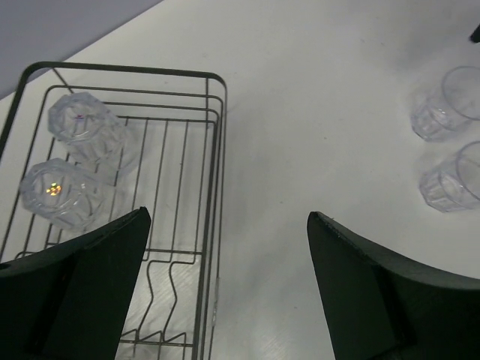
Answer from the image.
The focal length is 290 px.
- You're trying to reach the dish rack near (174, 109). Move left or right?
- Left.
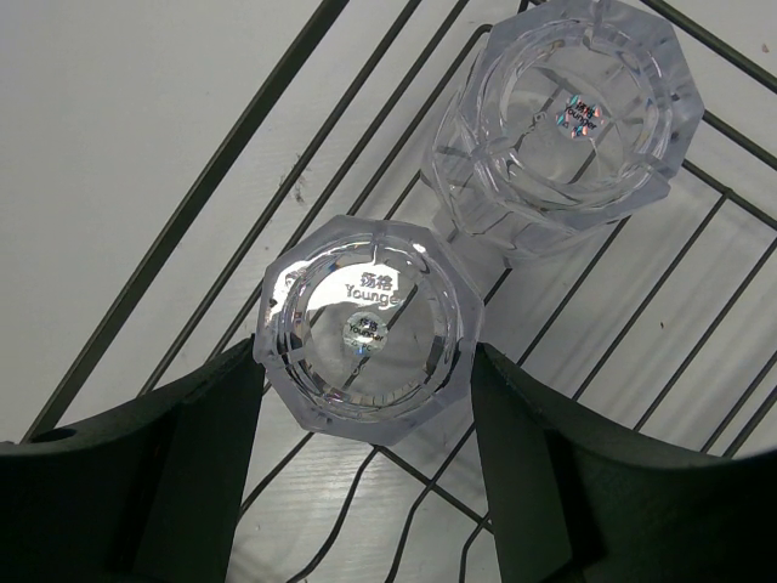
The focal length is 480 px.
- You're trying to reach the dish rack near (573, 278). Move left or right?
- Right.
